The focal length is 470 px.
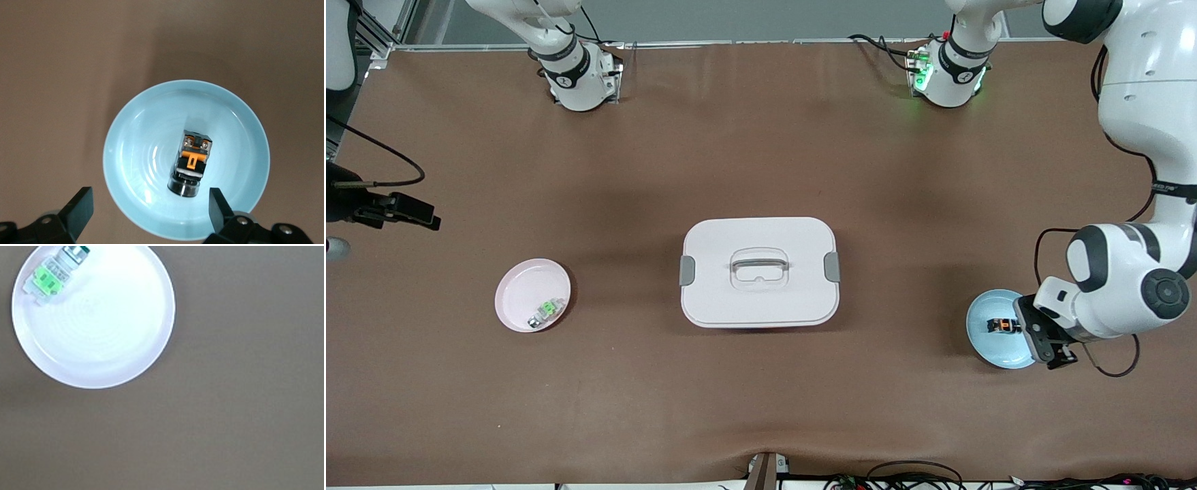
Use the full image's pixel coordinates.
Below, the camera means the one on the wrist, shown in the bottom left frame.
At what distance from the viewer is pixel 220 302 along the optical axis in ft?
1.84

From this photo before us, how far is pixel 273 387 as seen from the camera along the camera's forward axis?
59.5 cm

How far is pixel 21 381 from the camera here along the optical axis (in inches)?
21.67

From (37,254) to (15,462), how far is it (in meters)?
0.26

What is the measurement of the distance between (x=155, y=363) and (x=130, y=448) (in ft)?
0.36

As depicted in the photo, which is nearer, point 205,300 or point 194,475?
point 205,300

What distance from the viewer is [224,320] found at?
0.57 metres

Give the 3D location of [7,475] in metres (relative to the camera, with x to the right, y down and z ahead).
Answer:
(-0.193, 0.136, 0.576)

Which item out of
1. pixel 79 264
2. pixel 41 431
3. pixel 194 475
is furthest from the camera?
pixel 194 475

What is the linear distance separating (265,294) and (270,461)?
20.8 cm

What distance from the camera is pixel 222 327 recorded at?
569mm

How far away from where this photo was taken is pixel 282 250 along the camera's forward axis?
1.824 ft

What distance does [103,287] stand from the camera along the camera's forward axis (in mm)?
537

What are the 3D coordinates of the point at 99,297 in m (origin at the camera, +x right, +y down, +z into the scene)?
(-0.073, -0.081, 0.539)

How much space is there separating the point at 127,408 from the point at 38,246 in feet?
0.72

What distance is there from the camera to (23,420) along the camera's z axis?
0.56 meters

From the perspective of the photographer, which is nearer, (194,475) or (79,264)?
(79,264)
